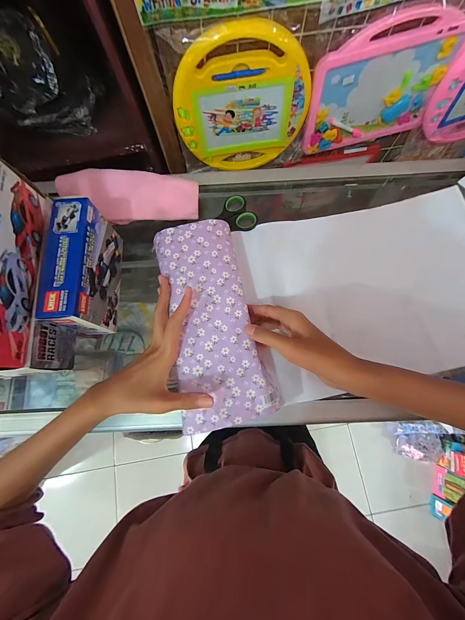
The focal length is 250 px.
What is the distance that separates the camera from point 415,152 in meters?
0.681

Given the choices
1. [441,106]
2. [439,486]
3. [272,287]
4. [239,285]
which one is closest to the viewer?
[239,285]

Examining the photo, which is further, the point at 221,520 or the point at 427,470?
the point at 427,470

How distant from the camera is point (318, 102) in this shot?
1.739ft

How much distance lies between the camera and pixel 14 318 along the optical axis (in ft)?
0.817

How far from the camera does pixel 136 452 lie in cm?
123.0

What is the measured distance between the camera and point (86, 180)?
1.197 ft

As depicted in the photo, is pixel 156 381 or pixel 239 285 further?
pixel 239 285

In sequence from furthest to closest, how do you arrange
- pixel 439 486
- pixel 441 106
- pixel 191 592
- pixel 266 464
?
pixel 439 486 > pixel 441 106 > pixel 266 464 > pixel 191 592

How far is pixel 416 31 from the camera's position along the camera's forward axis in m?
0.452

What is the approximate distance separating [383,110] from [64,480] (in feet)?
6.240

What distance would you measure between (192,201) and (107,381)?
0.908ft

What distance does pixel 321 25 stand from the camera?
0.418 m

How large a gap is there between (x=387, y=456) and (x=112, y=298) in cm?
144.9

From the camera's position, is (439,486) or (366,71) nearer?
(366,71)

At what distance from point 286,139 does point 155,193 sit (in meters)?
0.407

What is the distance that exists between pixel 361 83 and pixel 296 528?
760 mm

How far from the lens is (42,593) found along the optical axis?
0.216 m

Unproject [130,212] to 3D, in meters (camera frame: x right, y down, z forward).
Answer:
(-0.152, -0.144, 0.365)

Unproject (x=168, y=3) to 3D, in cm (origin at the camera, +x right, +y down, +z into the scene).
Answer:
(-9.8, -46.7, 37.6)

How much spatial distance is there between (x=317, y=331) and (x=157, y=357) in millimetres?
177

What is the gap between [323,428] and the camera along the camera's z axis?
4.041 ft

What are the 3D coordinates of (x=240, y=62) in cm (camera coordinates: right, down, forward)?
(1.5, -45.1, 44.9)
